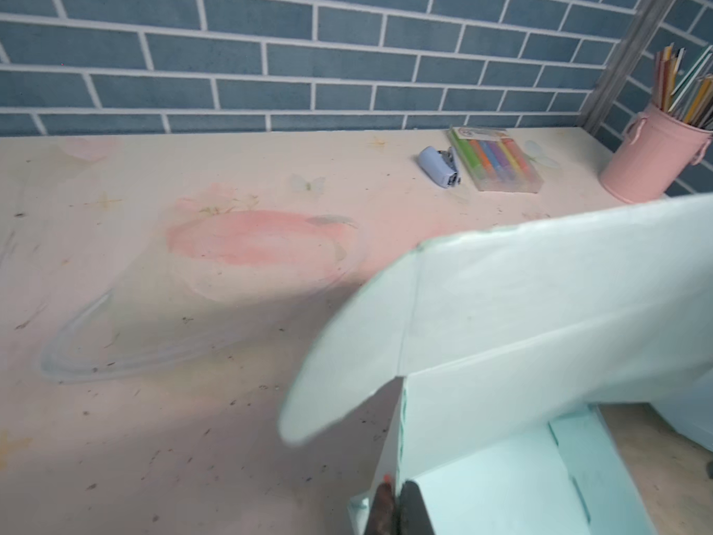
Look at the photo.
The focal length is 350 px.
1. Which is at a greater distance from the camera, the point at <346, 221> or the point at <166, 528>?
The point at <346, 221>
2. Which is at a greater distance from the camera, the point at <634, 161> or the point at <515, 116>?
The point at <515, 116>
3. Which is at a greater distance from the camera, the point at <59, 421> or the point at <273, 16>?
The point at <273, 16>
